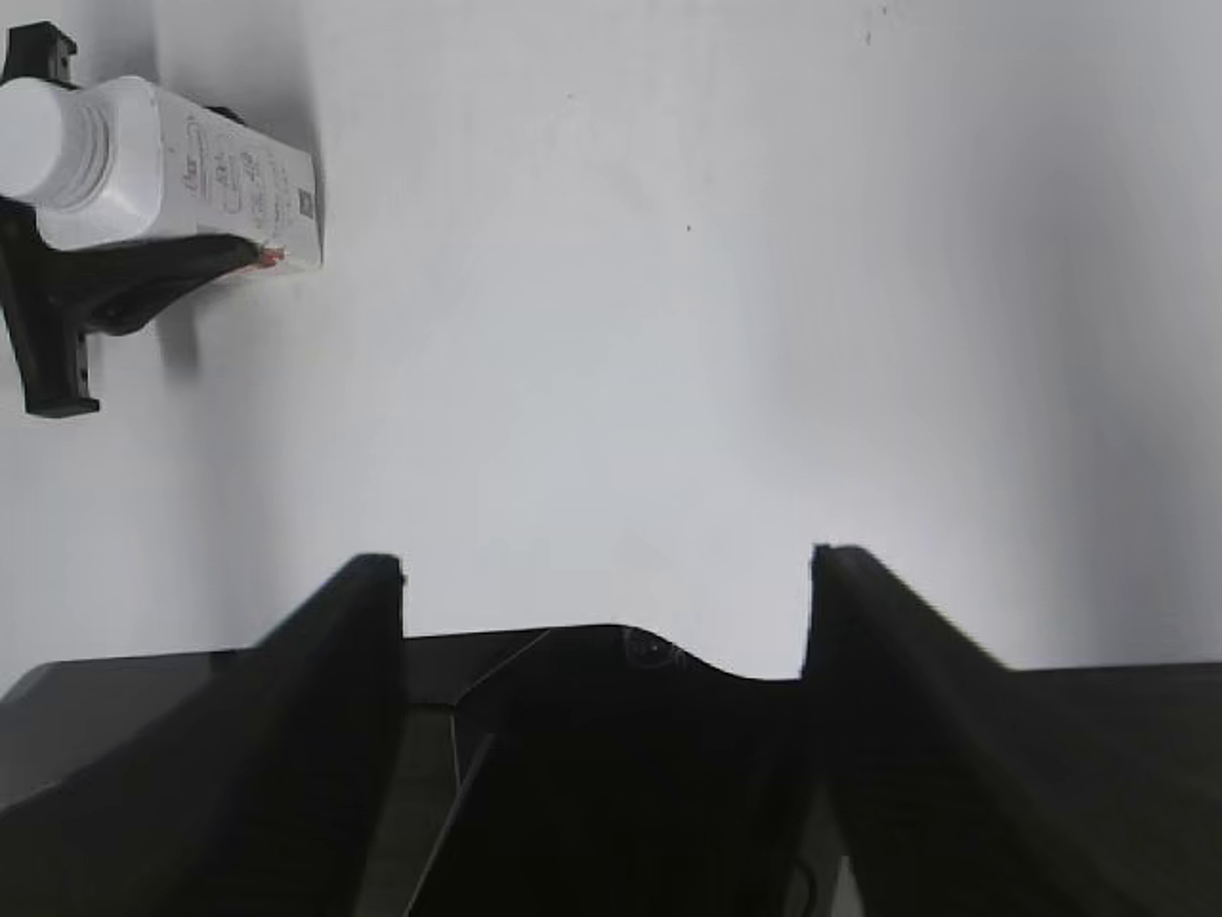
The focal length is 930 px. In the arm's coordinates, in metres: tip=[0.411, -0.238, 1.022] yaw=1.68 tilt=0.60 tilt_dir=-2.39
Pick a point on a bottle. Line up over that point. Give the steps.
Bottle: pixel (182, 172)
Where the gripper would land: (844, 513)
Error right in the picture ~ -0.232 m
Error up in the picture ~ 0.131 m
Picture right, in the arm's axes = (cos(yaw), sin(yaw)) = (cos(1.68), sin(1.68)) = (-0.109, 0.994)
Picture up, in the arm's axes = (-sin(yaw), cos(yaw)) = (-0.994, -0.109)
Move = error right * picture right + error up * picture up = -0.232 * (-0.109, 0.994) + 0.131 * (-0.994, -0.109) = (-0.105, -0.245) m
Target = tip + move = (0.411, -0.238) + (-0.105, -0.245) = (0.306, -0.483) m
Distance to move = sqrt((-0.105)**2 + (-0.245)**2) = 0.267 m
Lined up before the move (within 0.02 m)? 0.267 >= 0.02, so no
